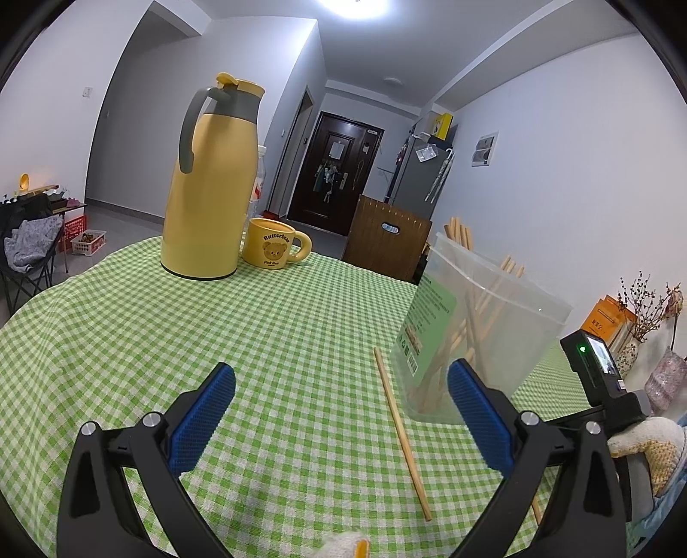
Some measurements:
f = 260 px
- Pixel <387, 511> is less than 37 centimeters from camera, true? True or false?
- true
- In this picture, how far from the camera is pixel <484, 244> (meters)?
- Its depth is about 1.734 meters.
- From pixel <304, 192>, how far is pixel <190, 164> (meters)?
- It's about 4.597 meters.
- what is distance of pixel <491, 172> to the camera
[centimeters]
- Its depth is about 178.6 centimeters.
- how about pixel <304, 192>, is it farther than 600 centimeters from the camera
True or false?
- false
